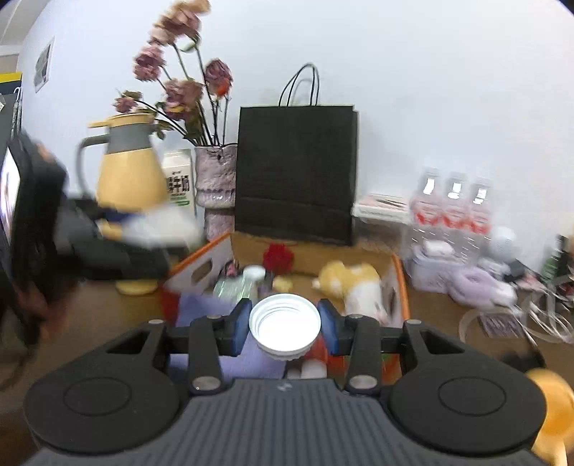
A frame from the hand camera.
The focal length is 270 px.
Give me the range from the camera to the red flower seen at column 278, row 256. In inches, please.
Its depth is about 19.3 in.
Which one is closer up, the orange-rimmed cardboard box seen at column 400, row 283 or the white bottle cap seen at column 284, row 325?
The closer one is the white bottle cap.
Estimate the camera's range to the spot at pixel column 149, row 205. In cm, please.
The camera is 39.2 cm from the spot at pixel column 149, row 205.
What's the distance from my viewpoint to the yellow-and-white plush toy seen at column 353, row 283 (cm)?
It's 40.3 cm away.
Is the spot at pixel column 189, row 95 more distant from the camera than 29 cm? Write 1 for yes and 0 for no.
1
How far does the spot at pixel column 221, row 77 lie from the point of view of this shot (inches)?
It's about 16.6 in away.
